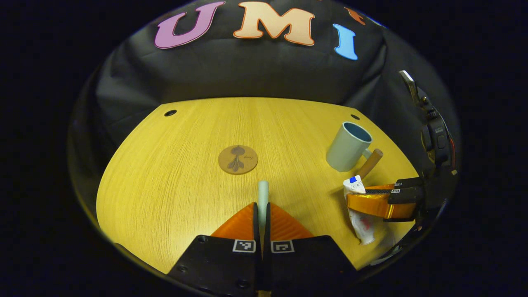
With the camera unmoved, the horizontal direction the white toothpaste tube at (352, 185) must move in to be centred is left.
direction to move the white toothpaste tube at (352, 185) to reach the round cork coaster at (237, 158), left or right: left
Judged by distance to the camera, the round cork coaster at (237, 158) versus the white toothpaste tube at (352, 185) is farther.
